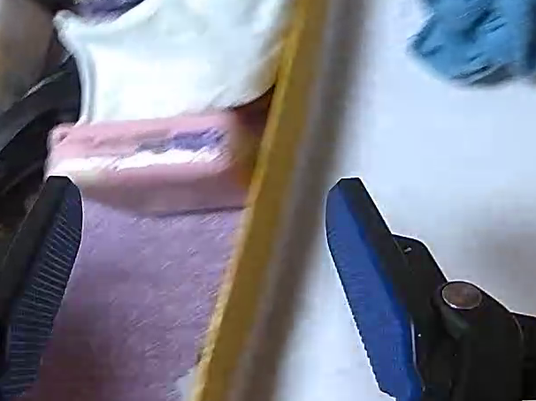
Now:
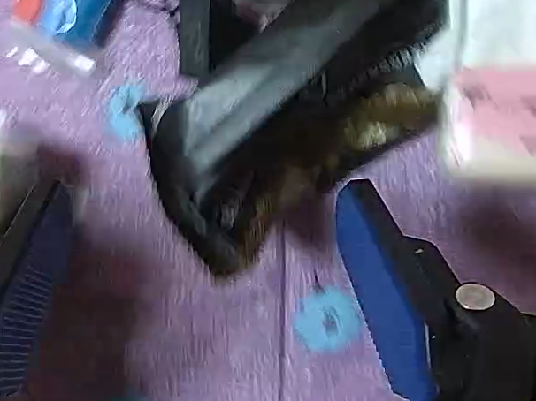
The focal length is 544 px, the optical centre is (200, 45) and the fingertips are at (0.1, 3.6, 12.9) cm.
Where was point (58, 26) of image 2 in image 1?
out of view
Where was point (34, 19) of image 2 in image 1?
out of view
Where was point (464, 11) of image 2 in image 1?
[92, 99]
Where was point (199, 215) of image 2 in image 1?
out of view
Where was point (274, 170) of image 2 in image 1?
out of view
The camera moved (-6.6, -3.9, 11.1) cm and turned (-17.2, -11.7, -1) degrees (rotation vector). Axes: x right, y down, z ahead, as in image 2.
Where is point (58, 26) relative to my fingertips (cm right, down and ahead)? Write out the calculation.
In image 1: out of view, so can't triangulate
Depth by eye ≈ 22.9 cm
Right of the camera = (x - centre x) × depth / focal length = (58 - 200) × 22.9 / 544 = -6.0 cm
Down from the camera = (y - centre y) × depth / focal length = (26 - 45) × 22.9 / 544 = -0.8 cm
From the fingertips = (right, down, depth) - fingertips = (-6.0, -0.8, 22.9) - (0.1, 3.6, 12.9) = (-6.1, -4.4, 10.0) cm
Between the fingers? no
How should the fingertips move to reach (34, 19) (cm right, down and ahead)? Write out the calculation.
In image 1: out of view, so can't triangulate
Depth by eye ≈ 23.8 cm
Right of the camera ≈ -7.5 cm
Down from the camera ≈ -1.1 cm
From the fingertips = (right, down, depth) - fingertips = (-7.5, -1.1, 23.8) - (0.1, 3.6, 12.9) = (-7.6, -4.7, 10.9) cm
Between the fingers? no
